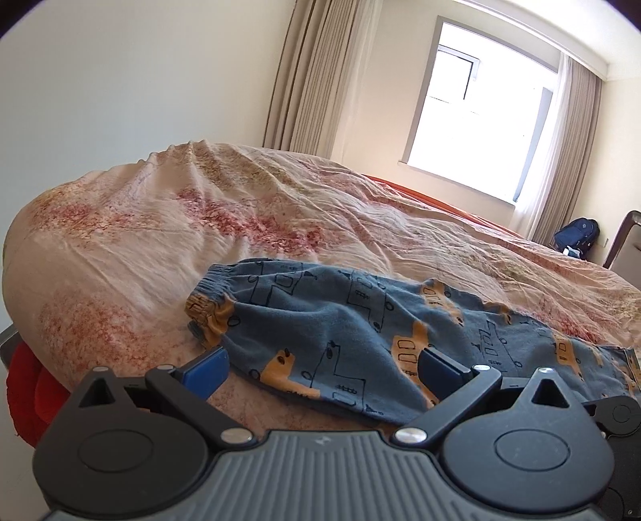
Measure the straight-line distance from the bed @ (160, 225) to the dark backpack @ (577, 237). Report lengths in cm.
279.8 cm

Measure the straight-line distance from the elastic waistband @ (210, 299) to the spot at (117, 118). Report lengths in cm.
139.1 cm

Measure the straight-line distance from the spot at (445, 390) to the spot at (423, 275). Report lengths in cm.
30.1 cm

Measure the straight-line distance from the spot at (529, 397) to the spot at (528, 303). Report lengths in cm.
44.7 cm

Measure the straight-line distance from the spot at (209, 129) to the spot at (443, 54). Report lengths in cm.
277.4 cm

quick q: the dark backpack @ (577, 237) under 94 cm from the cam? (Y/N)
N

